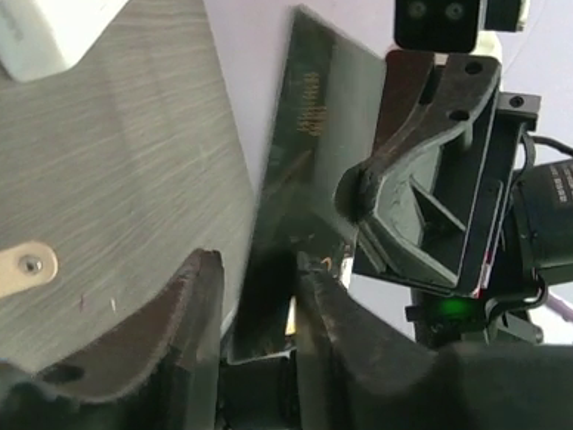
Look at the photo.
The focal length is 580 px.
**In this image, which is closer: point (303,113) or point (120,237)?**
Point (303,113).

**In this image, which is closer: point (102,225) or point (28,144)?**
Point (28,144).

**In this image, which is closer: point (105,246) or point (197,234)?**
Point (105,246).

